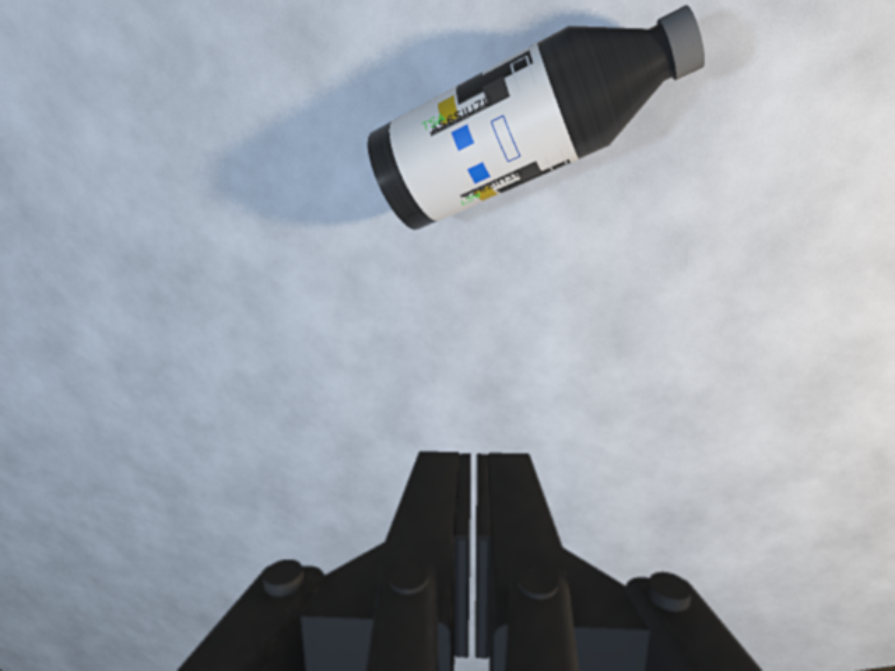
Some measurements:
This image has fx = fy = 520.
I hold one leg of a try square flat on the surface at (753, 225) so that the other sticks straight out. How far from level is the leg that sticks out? 90 degrees.
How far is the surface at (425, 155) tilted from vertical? 77 degrees.
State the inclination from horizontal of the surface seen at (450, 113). 40 degrees.
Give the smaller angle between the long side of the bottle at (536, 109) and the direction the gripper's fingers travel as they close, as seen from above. 25 degrees.
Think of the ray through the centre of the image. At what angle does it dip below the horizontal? 60 degrees.
